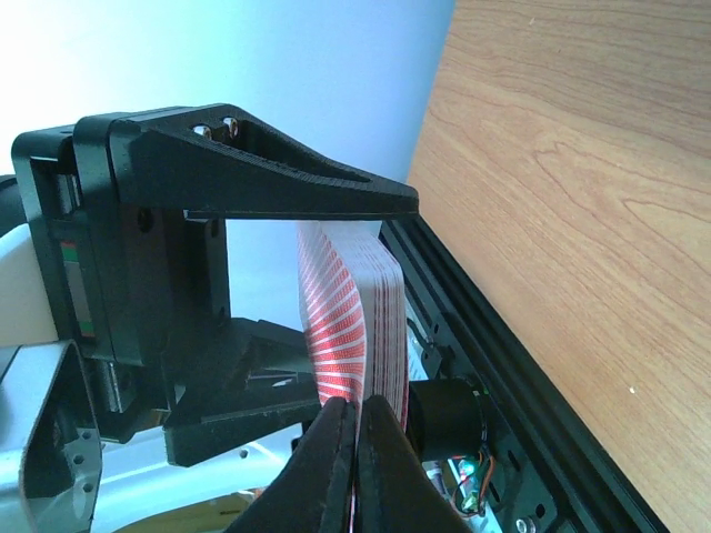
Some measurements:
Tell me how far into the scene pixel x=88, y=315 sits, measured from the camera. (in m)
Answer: Roughly 0.122 m.
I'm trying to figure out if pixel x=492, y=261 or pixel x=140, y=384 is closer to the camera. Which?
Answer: Pixel x=140, y=384.
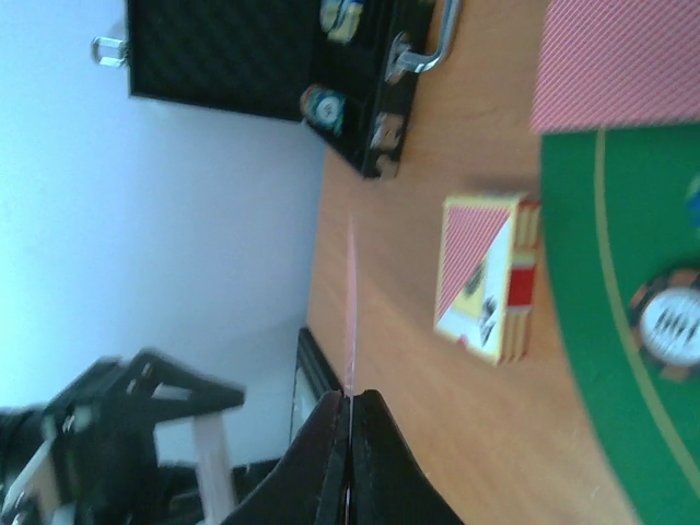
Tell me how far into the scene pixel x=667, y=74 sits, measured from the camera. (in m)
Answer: Roughly 0.161 m.
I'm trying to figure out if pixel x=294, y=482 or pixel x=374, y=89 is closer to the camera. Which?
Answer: Pixel x=294, y=482.
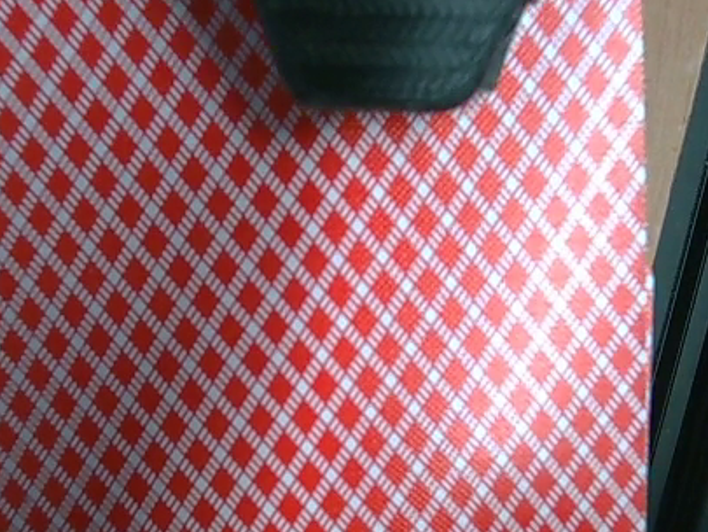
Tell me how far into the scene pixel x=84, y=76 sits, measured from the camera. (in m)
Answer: Roughly 0.060 m.
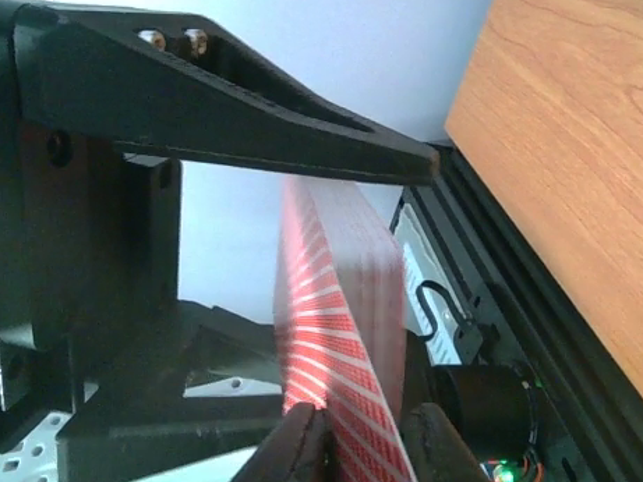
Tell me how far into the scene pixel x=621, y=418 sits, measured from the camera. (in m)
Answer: Roughly 0.289 m.
